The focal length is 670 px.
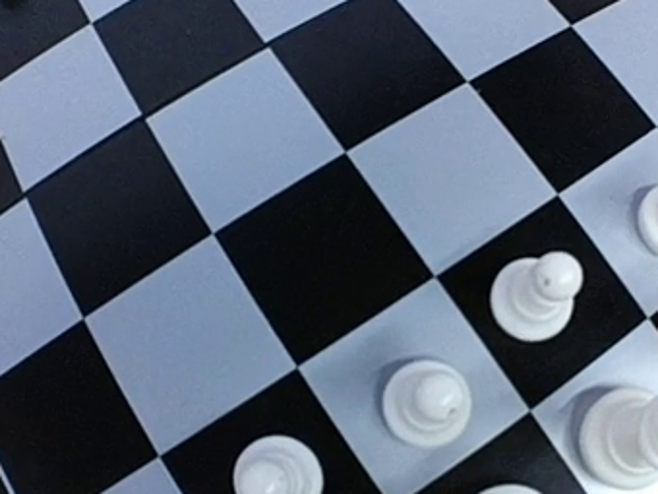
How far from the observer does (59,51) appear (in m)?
0.147

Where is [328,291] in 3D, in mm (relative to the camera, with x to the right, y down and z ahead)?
(0, 8, 127)

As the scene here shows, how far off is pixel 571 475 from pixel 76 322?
101 mm

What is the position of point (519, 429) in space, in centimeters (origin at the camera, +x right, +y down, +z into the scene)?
(3.5, 3.4, 11.7)

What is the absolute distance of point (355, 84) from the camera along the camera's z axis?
14.0cm

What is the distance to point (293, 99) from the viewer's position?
140 mm

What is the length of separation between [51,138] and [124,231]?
0.100 ft

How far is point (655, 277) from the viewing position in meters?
0.125

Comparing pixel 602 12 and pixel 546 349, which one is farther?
pixel 602 12

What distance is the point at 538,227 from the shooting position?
129 millimetres

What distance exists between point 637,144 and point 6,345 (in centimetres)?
14.1

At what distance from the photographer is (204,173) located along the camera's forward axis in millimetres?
135

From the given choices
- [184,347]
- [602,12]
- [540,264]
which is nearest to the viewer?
[540,264]

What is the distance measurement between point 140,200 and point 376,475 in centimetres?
7.2

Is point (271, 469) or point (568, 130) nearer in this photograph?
point (271, 469)

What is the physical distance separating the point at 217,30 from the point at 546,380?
104 millimetres

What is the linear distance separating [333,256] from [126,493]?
0.200 feet

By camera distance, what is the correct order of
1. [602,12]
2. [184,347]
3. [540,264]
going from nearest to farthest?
[540,264], [184,347], [602,12]

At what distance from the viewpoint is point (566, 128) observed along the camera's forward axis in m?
0.135

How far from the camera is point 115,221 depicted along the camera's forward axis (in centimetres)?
13.3

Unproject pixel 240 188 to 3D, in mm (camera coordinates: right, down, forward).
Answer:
(-18, -12, 134)

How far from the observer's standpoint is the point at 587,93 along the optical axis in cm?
13.8
